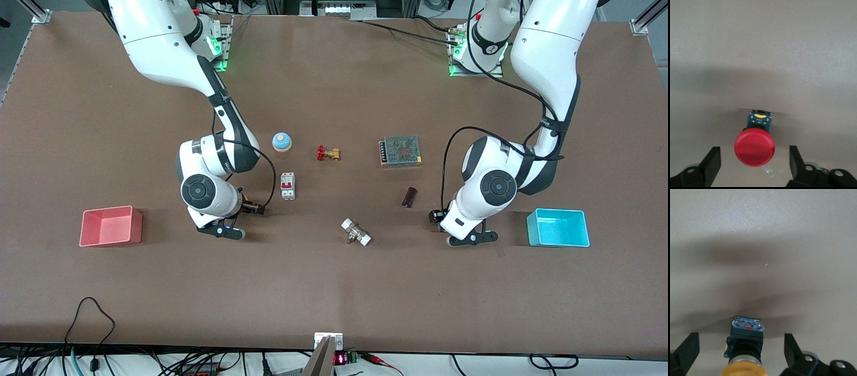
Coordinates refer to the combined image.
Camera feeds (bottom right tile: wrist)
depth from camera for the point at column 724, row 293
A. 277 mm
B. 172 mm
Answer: B. 172 mm
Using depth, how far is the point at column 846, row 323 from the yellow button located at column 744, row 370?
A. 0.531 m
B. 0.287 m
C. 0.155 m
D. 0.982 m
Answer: C. 0.155 m
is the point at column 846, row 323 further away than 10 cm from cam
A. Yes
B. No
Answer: A. Yes
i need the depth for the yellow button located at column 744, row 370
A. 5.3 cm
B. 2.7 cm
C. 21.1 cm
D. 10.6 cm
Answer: D. 10.6 cm
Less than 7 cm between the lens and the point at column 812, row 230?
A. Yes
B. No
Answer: B. No
